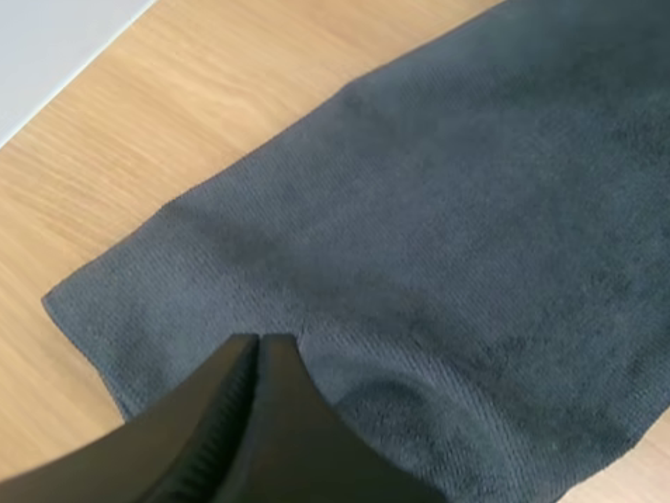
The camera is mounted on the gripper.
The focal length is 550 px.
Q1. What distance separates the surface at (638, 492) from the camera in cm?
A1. 23.4

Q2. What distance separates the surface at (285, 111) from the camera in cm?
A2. 28.2

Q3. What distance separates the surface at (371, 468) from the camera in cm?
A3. 6.5

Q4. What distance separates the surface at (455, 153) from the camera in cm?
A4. 26.8

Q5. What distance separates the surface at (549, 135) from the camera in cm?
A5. 26.7

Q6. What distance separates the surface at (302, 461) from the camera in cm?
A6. 6.6

